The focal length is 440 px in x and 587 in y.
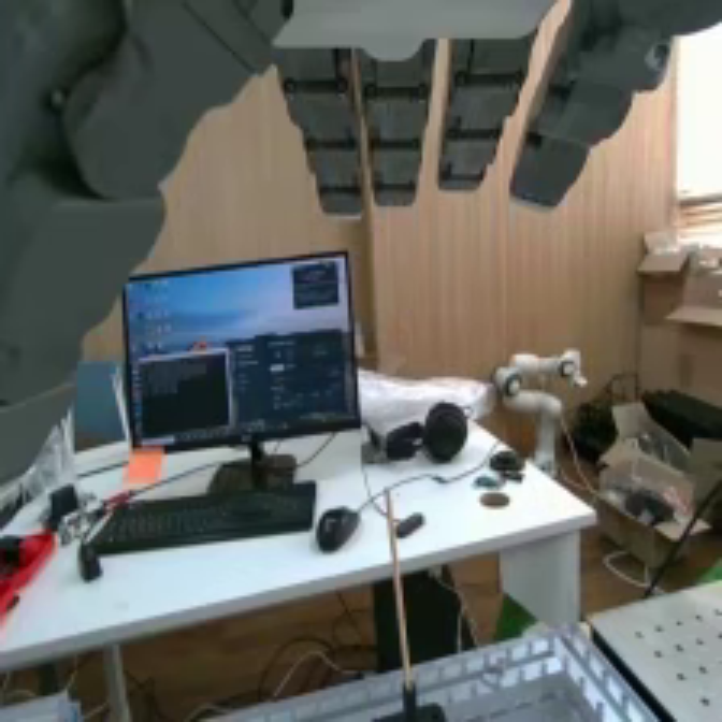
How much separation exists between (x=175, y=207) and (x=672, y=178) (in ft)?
10.726

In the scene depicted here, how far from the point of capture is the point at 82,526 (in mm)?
942

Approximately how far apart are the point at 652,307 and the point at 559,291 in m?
0.680

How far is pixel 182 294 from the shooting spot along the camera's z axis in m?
1.052

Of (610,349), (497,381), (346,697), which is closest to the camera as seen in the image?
(346,697)

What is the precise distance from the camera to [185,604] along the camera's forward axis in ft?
2.275

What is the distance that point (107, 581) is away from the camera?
0.765 m

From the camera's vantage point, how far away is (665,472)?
201.2cm

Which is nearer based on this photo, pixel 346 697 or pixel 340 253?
pixel 346 697

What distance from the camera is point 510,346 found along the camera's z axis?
115.41 inches

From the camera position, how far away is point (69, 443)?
3.995 feet

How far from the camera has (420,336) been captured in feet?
9.060

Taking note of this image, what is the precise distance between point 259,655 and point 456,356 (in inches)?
68.37

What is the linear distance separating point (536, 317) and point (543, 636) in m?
2.689

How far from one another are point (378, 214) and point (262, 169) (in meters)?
0.723

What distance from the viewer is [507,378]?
260.9 cm

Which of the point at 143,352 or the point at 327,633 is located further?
the point at 327,633

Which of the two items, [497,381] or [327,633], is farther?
[497,381]

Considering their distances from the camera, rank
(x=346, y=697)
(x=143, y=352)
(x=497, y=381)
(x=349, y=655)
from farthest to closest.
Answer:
1. (x=497, y=381)
2. (x=349, y=655)
3. (x=143, y=352)
4. (x=346, y=697)

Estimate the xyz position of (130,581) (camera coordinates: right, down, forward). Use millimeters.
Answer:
(-407, 290, 759)

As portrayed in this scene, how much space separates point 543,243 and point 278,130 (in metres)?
1.768

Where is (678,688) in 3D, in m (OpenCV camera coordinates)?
(0.291, 0.230, 0.409)

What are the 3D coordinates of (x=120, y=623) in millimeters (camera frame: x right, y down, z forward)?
(-372, 303, 666)
